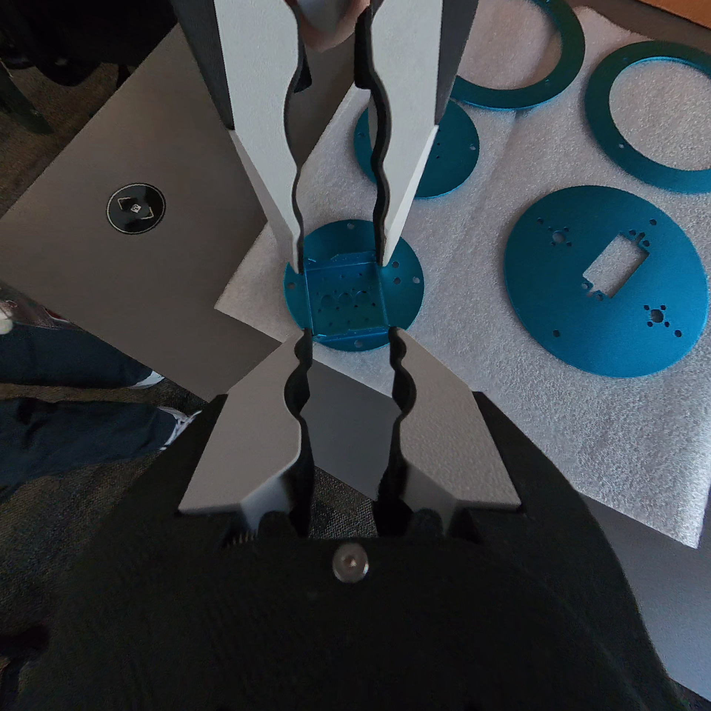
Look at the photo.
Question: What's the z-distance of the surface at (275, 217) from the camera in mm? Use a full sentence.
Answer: The z-distance from the camera to the surface at (275, 217) is 134 millimeters.

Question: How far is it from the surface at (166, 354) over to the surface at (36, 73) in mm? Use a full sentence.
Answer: The 3D distance between the surface at (166, 354) and the surface at (36, 73) comes to 1730 millimeters.

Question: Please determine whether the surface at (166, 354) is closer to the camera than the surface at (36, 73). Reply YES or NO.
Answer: YES

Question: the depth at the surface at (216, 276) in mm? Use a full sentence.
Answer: In camera coordinates, the surface at (216, 276) has a depth of 175 millimeters.

